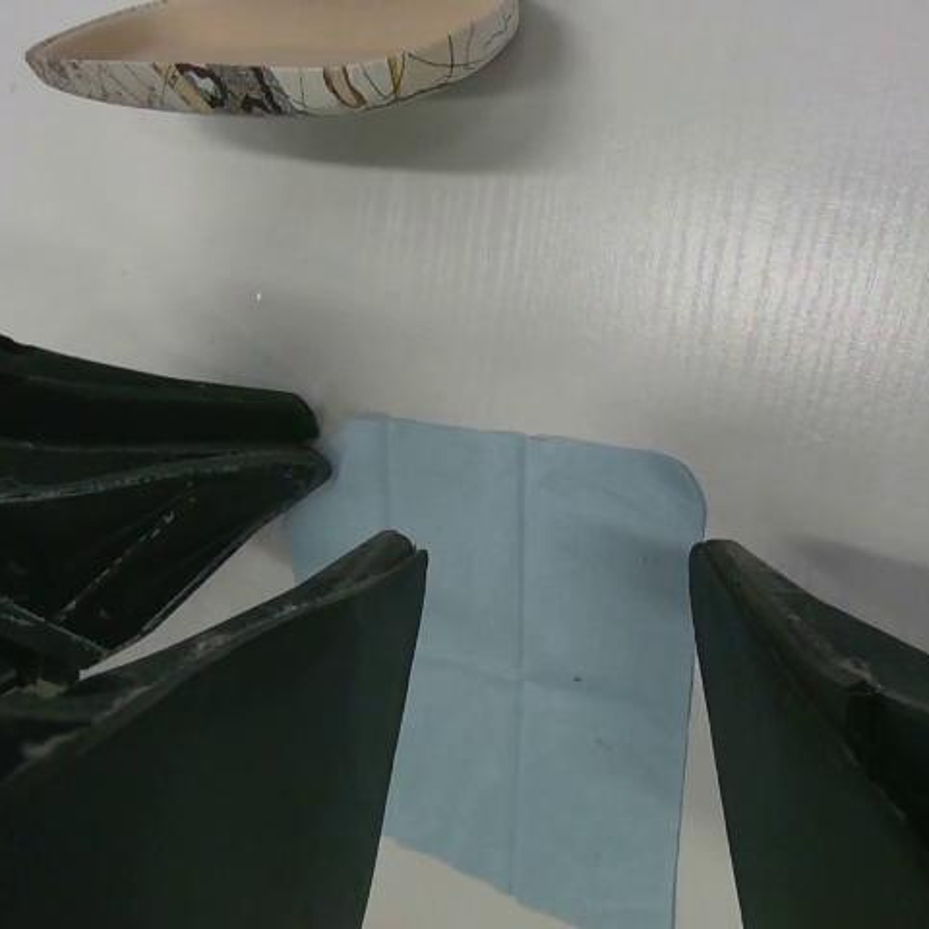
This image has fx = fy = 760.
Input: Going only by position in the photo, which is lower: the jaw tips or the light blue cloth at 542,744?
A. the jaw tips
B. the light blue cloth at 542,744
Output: B
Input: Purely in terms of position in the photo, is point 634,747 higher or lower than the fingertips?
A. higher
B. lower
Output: B
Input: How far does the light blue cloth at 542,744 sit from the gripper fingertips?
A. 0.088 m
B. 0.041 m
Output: A
